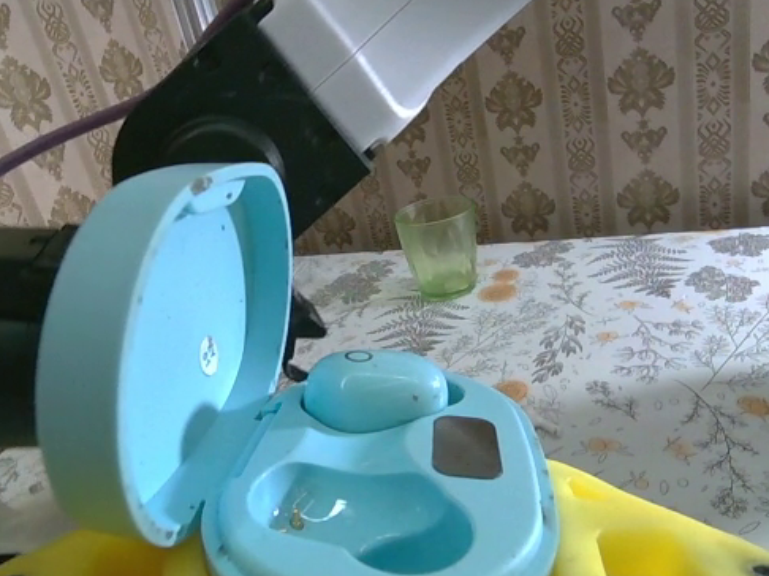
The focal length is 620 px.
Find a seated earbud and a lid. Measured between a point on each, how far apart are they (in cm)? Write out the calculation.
Seated earbud: pixel (361, 391), depth ≈ 8.6 cm
Lid: pixel (168, 317), depth ≈ 7.5 cm
Gap in the image plane ≈ 2.6 cm
Depth gap = 8.6 - 7.5 = 1.1 cm
Straight-line distance = √(gap in the image plane² + depth gap²) = √(2.6² + 1.1²) = 2.8 cm
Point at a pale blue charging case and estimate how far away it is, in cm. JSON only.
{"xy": [399, 538], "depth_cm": 6.7}
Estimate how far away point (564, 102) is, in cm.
71.1
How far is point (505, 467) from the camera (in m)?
0.074
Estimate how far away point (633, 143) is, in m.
0.702
